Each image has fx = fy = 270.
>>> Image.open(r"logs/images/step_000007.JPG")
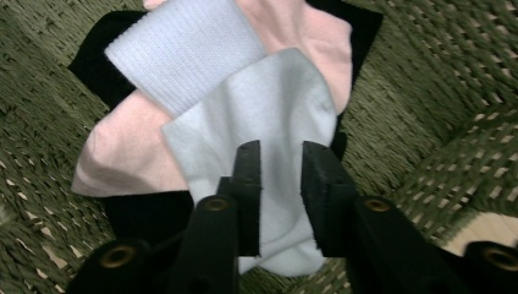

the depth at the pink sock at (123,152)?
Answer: 0.157 meters
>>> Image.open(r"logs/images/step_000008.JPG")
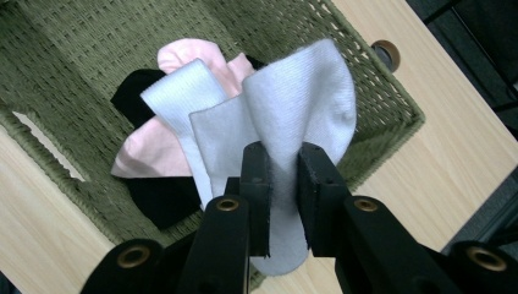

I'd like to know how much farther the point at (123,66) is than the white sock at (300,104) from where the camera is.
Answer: 0.218 meters
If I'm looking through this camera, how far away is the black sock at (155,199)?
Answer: 0.292 meters
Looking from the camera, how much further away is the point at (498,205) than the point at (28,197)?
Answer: 0.843 meters
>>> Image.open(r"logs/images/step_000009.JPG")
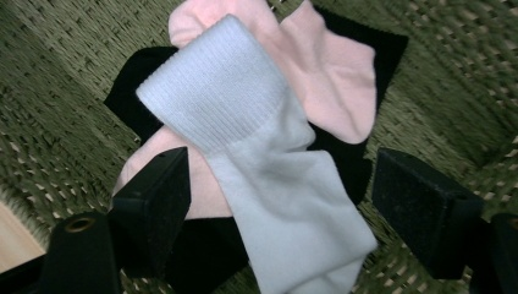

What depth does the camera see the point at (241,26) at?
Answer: 0.144 meters
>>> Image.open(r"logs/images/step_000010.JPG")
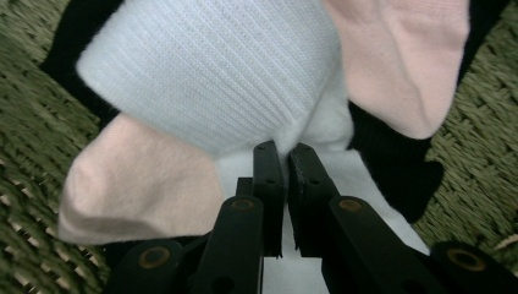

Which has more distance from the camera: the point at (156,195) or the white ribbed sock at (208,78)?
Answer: the point at (156,195)
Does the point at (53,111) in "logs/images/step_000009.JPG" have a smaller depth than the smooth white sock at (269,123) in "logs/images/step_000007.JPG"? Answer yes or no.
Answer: no
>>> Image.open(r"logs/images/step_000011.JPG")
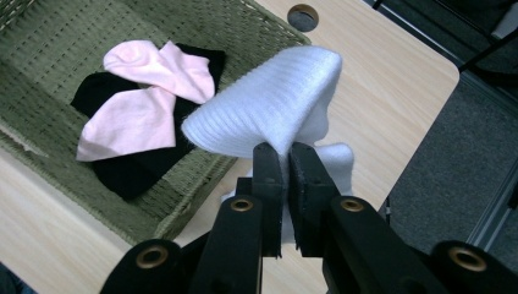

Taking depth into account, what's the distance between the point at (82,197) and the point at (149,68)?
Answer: 0.198 meters
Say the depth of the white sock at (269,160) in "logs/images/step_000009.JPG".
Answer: 0.163 meters
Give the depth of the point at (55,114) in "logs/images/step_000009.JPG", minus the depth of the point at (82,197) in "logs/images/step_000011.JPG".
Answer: -0.039 meters
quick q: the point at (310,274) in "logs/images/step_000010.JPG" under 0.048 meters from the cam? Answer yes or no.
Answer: no
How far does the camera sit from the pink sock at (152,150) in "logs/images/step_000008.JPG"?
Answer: 0.278 meters
